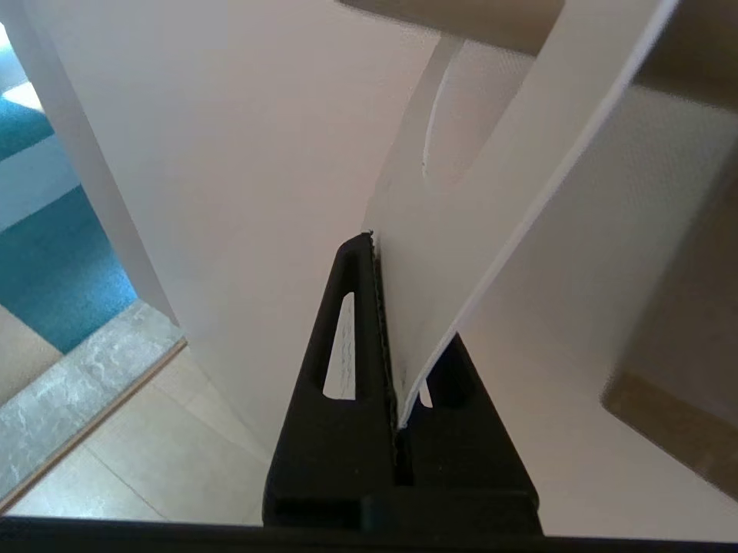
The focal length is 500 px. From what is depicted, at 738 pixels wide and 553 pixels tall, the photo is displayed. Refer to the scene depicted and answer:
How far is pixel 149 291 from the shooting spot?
1.234 meters

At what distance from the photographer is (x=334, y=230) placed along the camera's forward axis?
309 millimetres

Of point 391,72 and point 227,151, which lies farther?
point 227,151

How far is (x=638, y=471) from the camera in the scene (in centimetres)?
21.2

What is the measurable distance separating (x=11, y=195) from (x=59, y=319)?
78.6cm

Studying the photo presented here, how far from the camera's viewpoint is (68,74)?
66.8cm

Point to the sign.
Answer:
[448, 254]

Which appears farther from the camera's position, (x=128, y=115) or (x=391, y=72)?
(x=128, y=115)

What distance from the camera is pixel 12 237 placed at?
1605 mm

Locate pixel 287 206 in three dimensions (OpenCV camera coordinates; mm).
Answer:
(-57, -49, 342)

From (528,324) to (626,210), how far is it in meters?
0.073

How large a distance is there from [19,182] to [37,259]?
21.40 inches

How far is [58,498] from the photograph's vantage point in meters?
0.999

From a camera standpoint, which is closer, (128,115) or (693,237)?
(693,237)

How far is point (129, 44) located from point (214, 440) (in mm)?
891

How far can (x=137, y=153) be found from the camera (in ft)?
2.021

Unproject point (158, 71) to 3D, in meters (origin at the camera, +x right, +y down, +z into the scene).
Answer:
(-0.176, -0.172, 0.403)

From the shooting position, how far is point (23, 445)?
1.066 m
